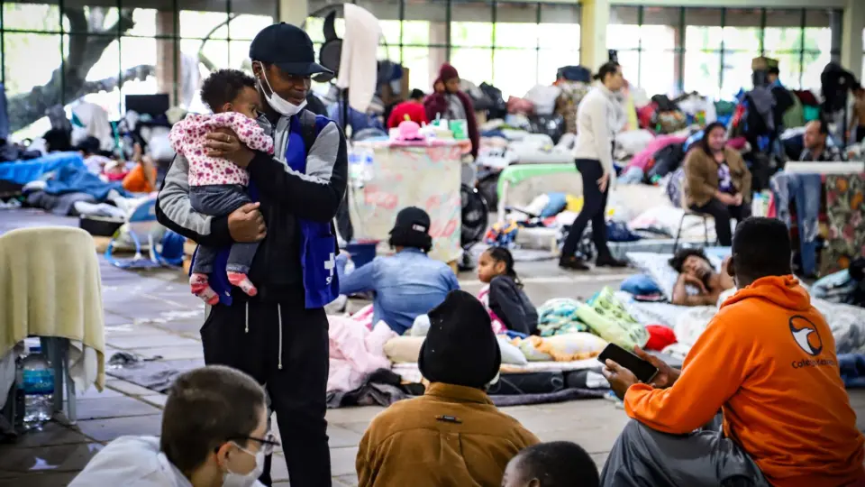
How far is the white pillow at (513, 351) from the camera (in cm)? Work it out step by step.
Endpoints: (496, 335), (526, 363)
Physical size: about 21.6 cm
Size in pixels = sqrt((526 - 496)^2 + (363 - 335)^2) = 41 px
Focal length: about 1230 px
Distance = focal length * physical size / size in pixels = 1230 * 21.6 / 41 = 648.0 cm
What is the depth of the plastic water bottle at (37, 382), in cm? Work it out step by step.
Endpoints: (37, 345), (37, 429)
Physical size: about 39.0 cm
Size in pixels = 429 - 345 = 84 px
Distance = focal length * physical size / size in pixels = 1230 * 39.0 / 84 = 571.1 cm
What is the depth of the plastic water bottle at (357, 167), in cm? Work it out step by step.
Endpoints: (357, 147), (357, 184)
Physical size: about 29.1 cm
Size in pixels = 184 - 147 = 37 px
Distance = focal length * physical size / size in pixels = 1230 * 29.1 / 37 = 967.4 cm
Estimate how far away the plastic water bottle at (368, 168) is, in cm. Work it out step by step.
Endpoints: (368, 152), (368, 180)
Physical size: about 22.2 cm
Size in pixels = 180 - 152 = 28 px
Distance = focal length * physical size / size in pixels = 1230 * 22.2 / 28 = 975.2 cm
